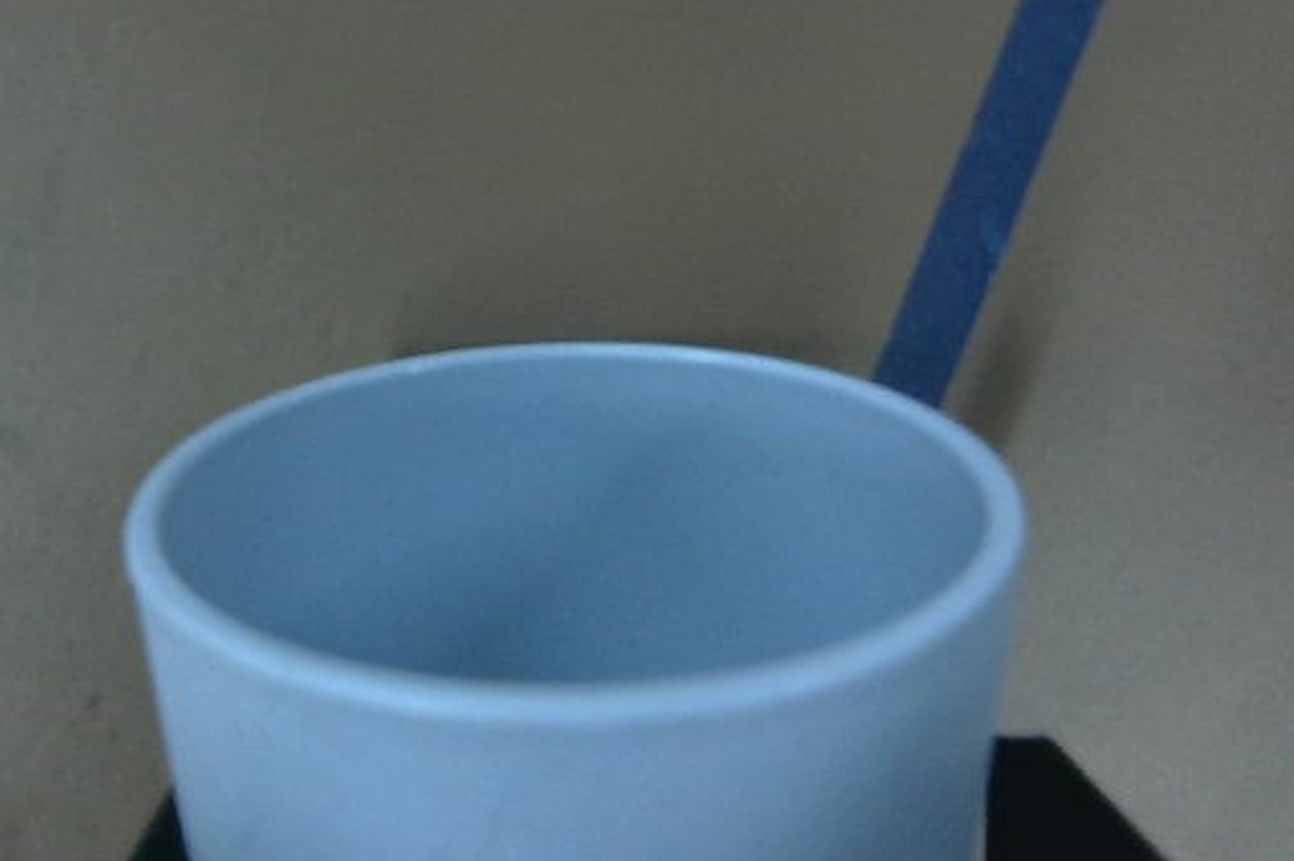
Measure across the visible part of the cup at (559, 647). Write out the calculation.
Physical size ≈ 8.6 cm
Opposite edges: (146, 647), (1004, 647)
Size in the image = 1004 - 146 = 858 px
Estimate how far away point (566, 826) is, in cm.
8.4
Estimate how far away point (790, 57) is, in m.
0.146
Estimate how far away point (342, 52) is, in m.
0.143
